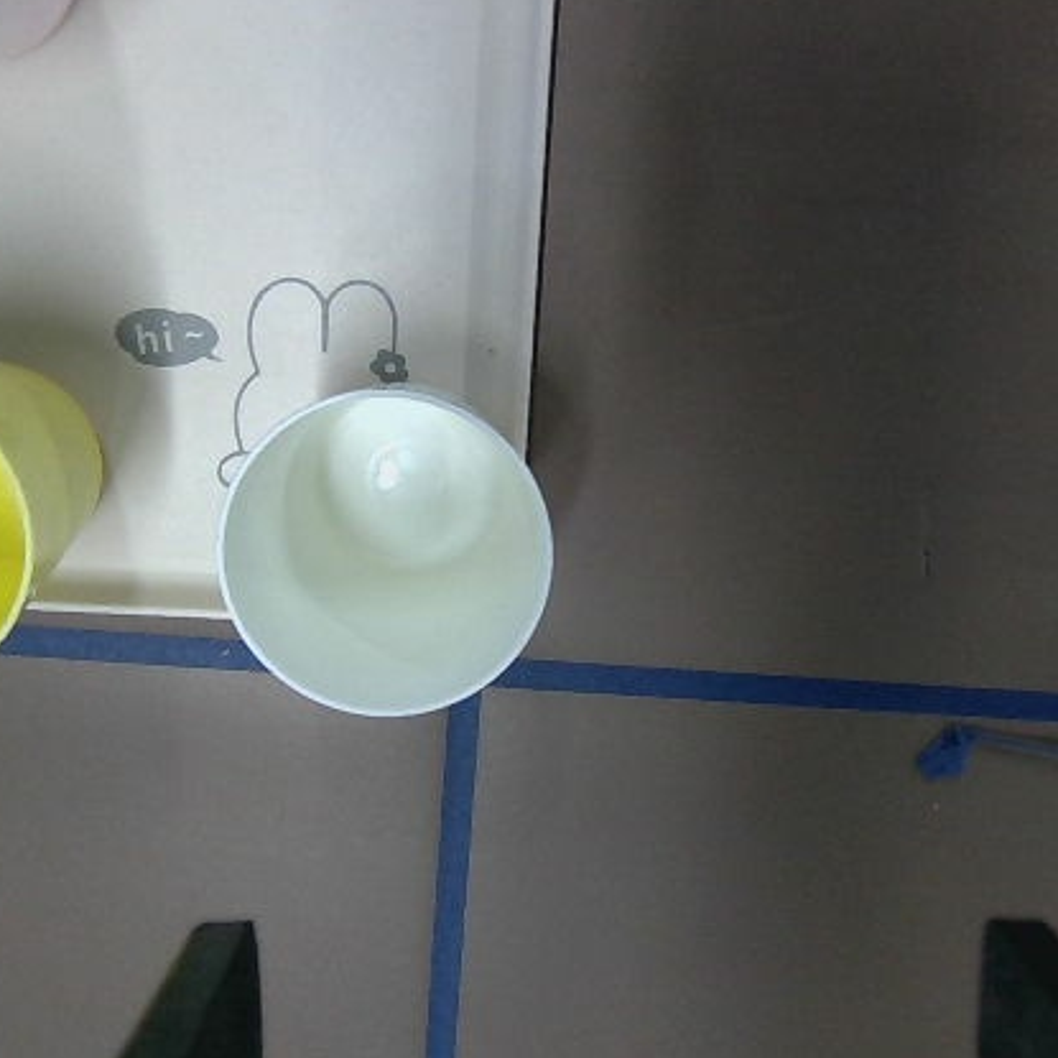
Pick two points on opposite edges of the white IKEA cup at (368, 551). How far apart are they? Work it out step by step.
Real span ≈ 7.7 cm
Edges: (220, 551), (551, 551)
Span in the image = 551 − 220 = 331 px
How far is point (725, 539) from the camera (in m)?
0.361
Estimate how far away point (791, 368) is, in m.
0.347
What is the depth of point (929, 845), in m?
0.390
